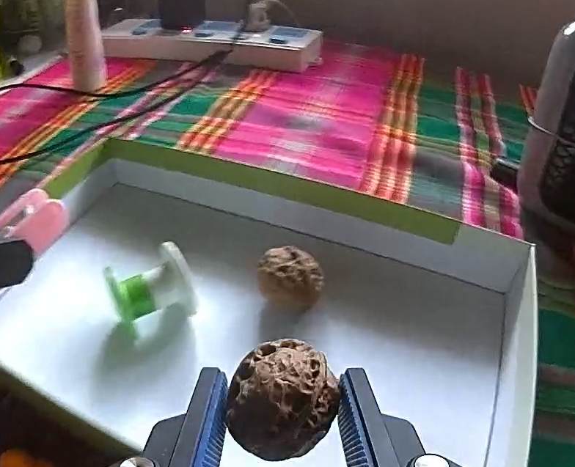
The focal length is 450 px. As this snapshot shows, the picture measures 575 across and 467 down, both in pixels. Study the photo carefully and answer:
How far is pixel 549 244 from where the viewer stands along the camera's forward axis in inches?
9.57

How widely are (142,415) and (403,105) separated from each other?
32.1 cm

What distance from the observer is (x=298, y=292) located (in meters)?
0.186

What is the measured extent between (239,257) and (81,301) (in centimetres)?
8.1

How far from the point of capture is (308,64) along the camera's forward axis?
429 millimetres

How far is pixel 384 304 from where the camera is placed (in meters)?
0.204

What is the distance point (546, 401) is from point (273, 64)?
0.368m

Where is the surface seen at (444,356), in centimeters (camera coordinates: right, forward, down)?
(6.9, 18.3, 5.3)

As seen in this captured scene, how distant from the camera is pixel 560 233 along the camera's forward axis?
0.822 ft

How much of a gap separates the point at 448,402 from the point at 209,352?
3.99 inches

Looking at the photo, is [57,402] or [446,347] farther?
[446,347]

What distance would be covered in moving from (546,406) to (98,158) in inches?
10.53

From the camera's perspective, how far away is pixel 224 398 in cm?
10.6

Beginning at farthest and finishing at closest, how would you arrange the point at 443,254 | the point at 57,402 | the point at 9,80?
1. the point at 9,80
2. the point at 443,254
3. the point at 57,402

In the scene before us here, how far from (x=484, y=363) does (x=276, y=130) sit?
21.6cm

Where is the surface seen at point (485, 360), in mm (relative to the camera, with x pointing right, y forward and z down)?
(88, 181, 55)

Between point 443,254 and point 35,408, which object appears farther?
point 443,254

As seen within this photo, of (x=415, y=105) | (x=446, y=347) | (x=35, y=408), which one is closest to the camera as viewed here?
(x=35, y=408)

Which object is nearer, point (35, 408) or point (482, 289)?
point (35, 408)

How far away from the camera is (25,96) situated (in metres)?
0.391

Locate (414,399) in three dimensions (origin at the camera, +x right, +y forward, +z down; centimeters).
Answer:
(5.1, 16.8, 6.6)

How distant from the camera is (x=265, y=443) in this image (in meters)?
0.100

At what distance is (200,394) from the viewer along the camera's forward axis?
3.92 inches
